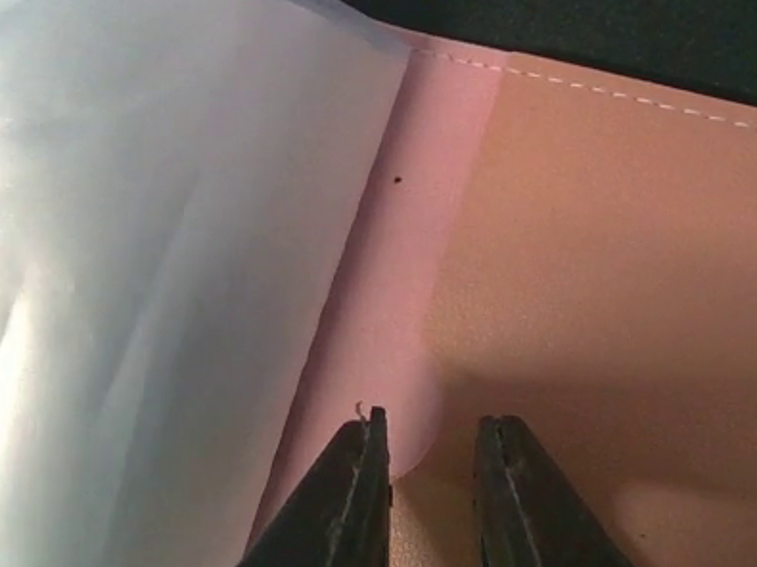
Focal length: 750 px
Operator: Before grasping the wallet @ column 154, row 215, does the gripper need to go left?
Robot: yes
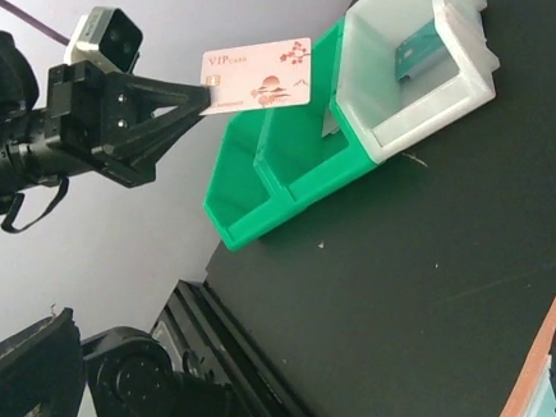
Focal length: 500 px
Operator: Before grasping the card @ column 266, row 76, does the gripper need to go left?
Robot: yes
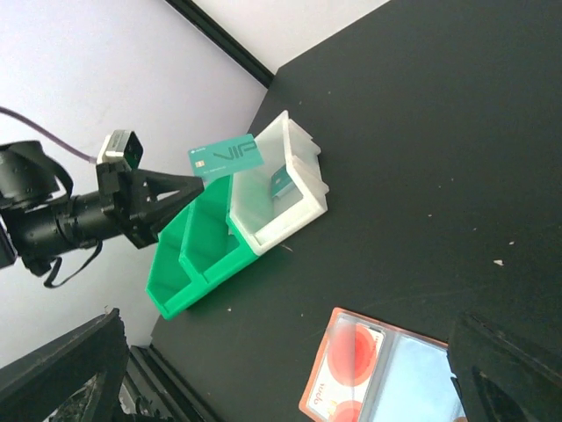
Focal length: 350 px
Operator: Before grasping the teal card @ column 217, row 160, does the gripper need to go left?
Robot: yes
